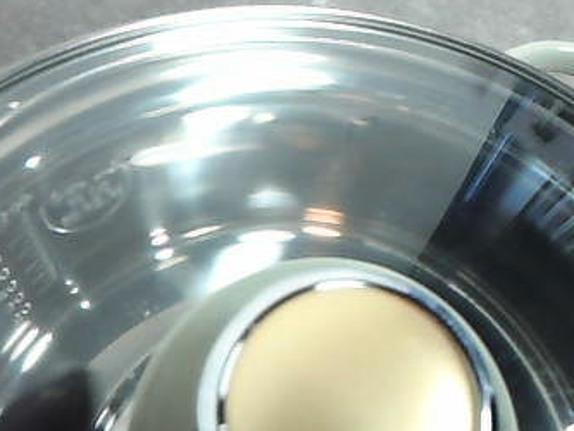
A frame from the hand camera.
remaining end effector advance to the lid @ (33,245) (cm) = 7.5
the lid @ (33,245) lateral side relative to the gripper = left
